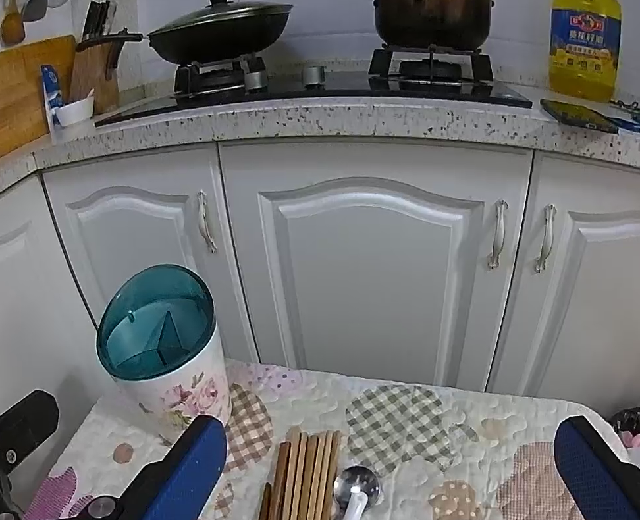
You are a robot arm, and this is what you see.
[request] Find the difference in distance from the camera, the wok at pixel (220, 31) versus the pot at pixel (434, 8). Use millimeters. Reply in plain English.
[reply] Looks like 122 mm.
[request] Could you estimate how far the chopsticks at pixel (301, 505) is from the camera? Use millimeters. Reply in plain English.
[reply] Estimated at 298 mm.
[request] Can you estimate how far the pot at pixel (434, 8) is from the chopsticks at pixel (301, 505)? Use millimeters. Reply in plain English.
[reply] approx 729 mm
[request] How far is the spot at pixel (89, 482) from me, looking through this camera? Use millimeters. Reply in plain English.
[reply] Around 327 mm.
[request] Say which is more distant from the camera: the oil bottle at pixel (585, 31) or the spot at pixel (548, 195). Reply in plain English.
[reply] The oil bottle at pixel (585, 31), it's more distant.
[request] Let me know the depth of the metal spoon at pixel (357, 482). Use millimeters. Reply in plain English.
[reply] It's 305 mm away.
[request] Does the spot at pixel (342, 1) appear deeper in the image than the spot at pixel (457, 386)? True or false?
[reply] true
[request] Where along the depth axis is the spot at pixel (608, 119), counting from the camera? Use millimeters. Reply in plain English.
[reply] It's roughly 458 mm from the lens.
